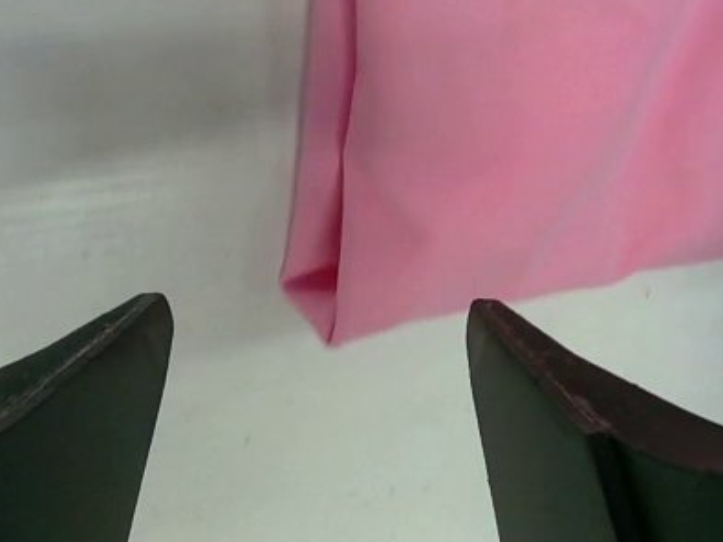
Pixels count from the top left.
As the crow flies, the surface at [520, 271] to the surface at [99, 39] is 14.5 cm.
In the real scene, the surface at [129, 467] and the surface at [61, 246] are separated by 8.7 cm, point to point.
Going straight from the surface at [288, 99] to the surface at [101, 352] covers 11.0 cm.
By my estimate, the surface at [107, 401] is 11.3 cm from the camera.
From where the picture was taken, the surface at [129, 467] is about 12.6 cm away.
From the lens, the surface at [520, 271] is about 23.6 cm away.
The range from the camera to the surface at [61, 246] is 19.1 cm.
